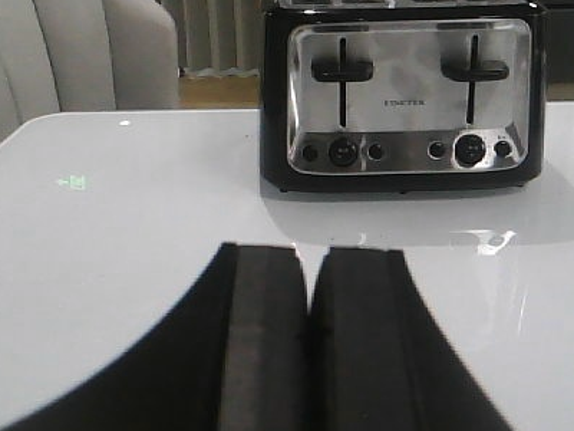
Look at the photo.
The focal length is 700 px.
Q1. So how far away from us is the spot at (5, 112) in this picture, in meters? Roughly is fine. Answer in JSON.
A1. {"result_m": 1.40}

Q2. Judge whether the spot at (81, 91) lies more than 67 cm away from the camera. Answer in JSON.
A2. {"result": true}

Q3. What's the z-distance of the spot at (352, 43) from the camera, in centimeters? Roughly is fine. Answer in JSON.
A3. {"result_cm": 60}

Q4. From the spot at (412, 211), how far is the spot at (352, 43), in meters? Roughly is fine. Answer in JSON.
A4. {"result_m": 0.16}

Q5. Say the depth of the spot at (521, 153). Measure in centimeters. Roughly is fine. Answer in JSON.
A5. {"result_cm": 63}

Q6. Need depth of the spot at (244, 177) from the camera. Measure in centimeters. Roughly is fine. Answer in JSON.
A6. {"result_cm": 72}

